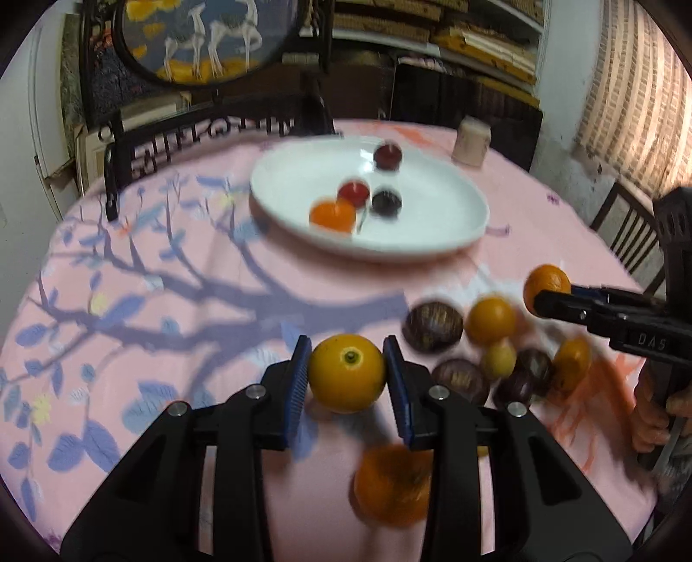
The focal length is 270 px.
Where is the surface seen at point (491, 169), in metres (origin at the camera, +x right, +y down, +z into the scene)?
(0.300, -0.216, 0.458)

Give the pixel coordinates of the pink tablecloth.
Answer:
(172, 276)

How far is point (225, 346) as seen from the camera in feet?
0.495

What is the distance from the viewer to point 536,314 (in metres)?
0.156

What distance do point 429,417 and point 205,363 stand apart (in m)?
0.134

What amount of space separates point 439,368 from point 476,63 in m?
1.519

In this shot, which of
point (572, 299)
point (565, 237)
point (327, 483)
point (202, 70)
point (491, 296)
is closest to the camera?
point (327, 483)

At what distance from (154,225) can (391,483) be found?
30.7cm

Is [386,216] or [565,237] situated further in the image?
[565,237]

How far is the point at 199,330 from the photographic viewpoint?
0.157 m

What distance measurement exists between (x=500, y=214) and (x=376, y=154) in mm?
192

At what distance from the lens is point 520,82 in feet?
3.292

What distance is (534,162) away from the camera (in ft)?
4.181

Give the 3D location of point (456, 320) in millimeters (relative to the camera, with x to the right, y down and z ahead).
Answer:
(73, 31, 164)

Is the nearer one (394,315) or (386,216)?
(394,315)

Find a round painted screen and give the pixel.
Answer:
[194,39]

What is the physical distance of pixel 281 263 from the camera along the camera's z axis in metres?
0.208

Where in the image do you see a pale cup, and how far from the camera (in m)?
(471, 142), 0.407 m

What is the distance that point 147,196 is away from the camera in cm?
27.3

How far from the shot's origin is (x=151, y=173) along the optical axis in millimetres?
306
